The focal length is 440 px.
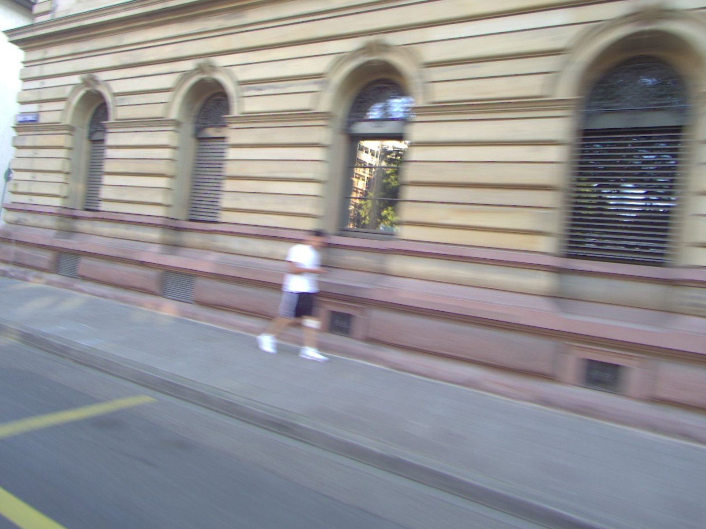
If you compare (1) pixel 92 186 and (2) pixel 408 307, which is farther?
(1) pixel 92 186

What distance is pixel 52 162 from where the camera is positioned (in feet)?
33.3

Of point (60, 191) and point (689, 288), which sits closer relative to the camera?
point (689, 288)

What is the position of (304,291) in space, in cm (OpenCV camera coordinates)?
(-66, 35, 594)

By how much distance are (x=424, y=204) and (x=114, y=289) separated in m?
6.57

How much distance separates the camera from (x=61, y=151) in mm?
10086

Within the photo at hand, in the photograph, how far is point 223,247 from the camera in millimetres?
7624

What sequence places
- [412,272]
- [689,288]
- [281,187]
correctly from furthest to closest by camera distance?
[281,187] → [412,272] → [689,288]

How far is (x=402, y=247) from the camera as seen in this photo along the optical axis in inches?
238

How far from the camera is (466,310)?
5473 millimetres

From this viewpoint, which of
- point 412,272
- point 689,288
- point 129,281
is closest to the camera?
point 689,288

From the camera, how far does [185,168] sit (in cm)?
874

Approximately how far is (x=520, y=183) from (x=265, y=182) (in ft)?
13.4

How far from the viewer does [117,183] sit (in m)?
9.16

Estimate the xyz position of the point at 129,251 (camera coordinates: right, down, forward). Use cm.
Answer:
(-434, -24, 852)

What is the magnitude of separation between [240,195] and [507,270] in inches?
180

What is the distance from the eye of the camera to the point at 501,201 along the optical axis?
560 cm

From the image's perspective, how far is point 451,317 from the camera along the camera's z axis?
5678mm

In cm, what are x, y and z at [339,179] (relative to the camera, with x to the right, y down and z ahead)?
(-21, -134, 714)

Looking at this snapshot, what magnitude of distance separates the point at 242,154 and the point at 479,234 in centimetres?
431

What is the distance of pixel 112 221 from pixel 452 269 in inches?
281

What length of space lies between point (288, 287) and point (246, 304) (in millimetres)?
1559

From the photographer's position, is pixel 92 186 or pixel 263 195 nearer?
pixel 263 195
